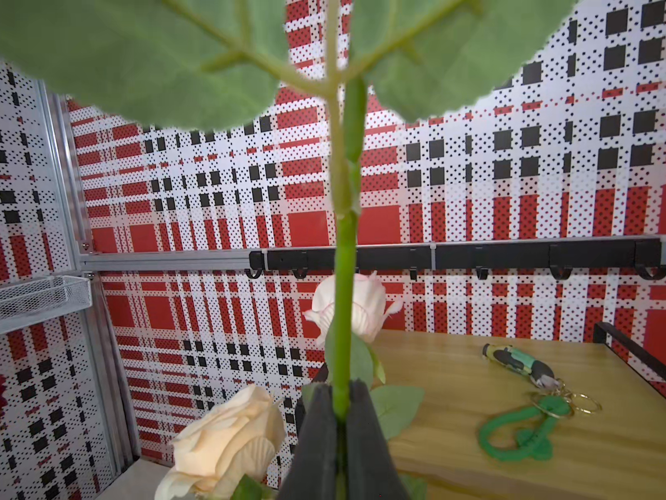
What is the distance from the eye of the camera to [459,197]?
1.251 feet

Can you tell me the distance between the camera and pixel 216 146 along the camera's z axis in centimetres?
48.2

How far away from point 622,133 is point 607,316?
0.695 feet

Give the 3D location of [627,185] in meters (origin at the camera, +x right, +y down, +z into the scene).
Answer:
(0.347, -0.071, 0.321)

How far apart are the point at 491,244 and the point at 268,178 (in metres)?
0.343

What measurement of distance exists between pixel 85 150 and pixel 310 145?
1.651 ft

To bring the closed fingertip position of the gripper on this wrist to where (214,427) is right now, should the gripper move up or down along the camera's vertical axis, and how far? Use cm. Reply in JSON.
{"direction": "down", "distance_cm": 5.9}

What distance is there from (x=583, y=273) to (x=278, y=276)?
444 millimetres

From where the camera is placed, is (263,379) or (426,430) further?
(263,379)

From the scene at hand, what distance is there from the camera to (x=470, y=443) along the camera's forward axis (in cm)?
21.0

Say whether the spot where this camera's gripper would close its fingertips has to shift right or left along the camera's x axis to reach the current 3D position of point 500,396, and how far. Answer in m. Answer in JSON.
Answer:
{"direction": "right", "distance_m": 0.150}

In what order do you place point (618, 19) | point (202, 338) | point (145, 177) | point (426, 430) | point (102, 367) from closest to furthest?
point (426, 430) → point (618, 19) → point (145, 177) → point (202, 338) → point (102, 367)

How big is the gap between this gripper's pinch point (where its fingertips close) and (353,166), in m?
0.076

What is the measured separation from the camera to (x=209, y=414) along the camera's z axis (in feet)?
0.705

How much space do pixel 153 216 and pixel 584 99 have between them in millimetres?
697

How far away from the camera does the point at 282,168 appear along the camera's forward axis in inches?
17.82

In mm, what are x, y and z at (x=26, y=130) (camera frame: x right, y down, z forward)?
(-585, -212, 538)

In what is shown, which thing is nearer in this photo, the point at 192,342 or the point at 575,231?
the point at 575,231

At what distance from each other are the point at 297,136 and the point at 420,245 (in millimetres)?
243

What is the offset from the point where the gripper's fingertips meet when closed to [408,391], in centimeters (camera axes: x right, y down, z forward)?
(5.1, 4.3, 10.2)

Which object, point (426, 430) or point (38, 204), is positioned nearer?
point (426, 430)

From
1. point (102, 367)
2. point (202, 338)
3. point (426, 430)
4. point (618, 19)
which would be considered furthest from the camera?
point (102, 367)

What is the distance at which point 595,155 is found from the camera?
326 millimetres

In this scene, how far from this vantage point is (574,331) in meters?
0.373

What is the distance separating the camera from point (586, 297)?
14.15 inches

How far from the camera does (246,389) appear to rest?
222 mm

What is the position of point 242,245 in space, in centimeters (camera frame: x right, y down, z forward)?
(-16.2, -0.9, 50.6)
